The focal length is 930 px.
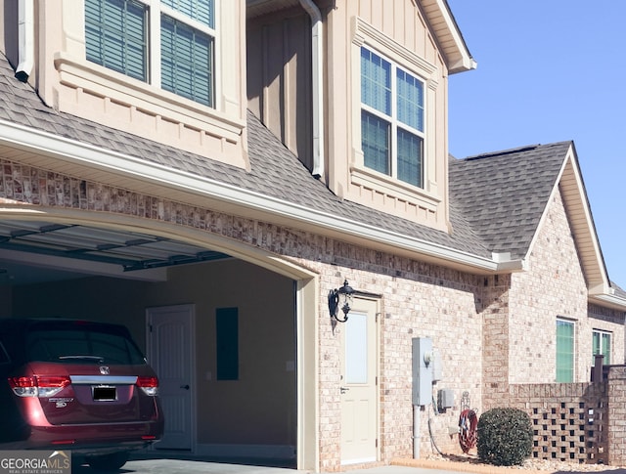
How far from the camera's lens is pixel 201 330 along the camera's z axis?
1579 cm

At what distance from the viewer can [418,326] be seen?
1546 centimetres

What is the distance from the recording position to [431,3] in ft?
53.1

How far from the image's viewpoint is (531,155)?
2027 centimetres

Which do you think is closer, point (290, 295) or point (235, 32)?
point (235, 32)

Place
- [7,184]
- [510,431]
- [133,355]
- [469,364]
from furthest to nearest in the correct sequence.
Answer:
[469,364]
[510,431]
[133,355]
[7,184]

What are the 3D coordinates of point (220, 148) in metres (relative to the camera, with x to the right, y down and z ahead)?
(-1.15, -1.11, 11.56)

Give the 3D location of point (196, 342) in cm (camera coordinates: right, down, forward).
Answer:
(-199, 180, 1582)

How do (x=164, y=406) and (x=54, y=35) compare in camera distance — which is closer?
(x=54, y=35)

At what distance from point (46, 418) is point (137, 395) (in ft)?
4.23

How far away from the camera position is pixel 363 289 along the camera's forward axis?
14.0 metres

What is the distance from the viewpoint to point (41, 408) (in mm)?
9695

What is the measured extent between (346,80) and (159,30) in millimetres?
3821

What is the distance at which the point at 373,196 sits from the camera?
14.5 meters

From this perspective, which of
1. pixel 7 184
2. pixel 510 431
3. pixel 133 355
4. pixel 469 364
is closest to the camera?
pixel 7 184

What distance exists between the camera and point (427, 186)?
16.2 metres

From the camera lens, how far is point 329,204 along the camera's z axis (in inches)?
510

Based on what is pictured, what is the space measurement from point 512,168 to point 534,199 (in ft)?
5.74

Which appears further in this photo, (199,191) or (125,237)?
(125,237)

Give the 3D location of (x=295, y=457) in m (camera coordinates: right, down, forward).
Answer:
(-0.26, 3.36, 14.12)

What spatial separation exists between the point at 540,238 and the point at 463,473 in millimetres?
7145

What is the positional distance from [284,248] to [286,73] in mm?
3167

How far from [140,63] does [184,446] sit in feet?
24.8
